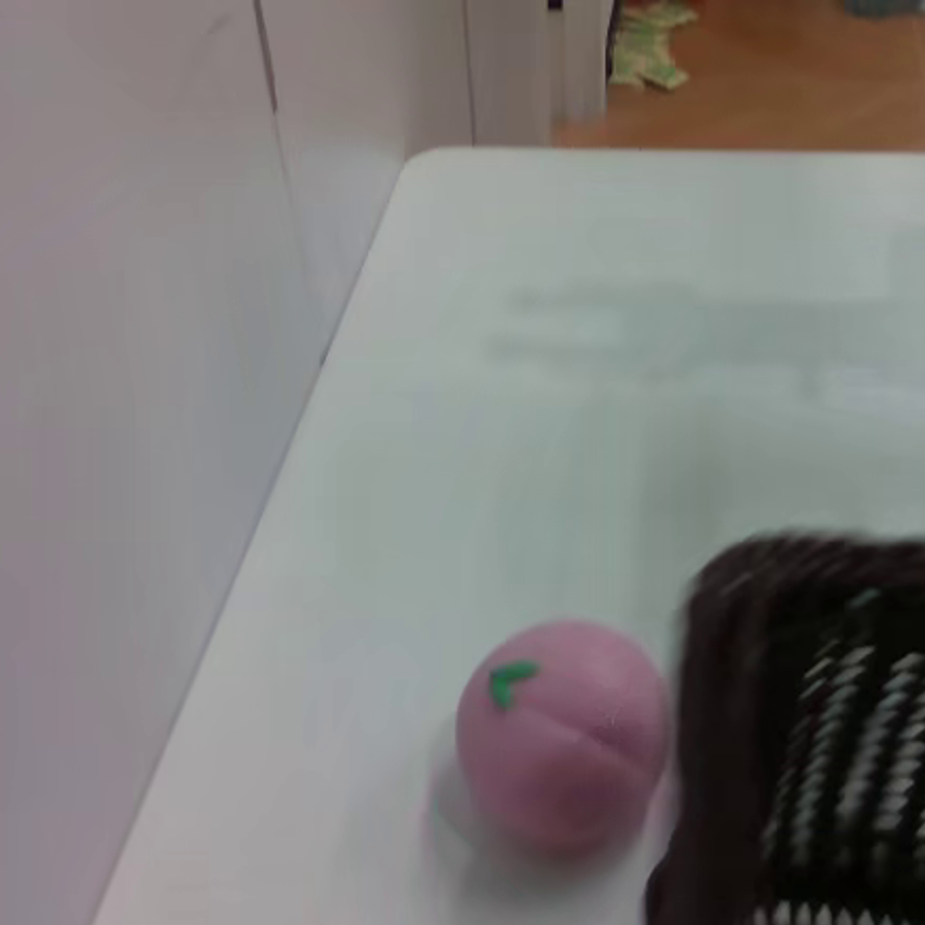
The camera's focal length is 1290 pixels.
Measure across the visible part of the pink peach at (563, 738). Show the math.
Real size ≈ 7.4 cm
Edges: (563, 621), (563, 862)
Size in pixels = 862 - 621 = 241 px
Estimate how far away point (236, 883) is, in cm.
37.8
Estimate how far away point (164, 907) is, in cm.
37.3
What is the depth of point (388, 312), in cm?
59.8
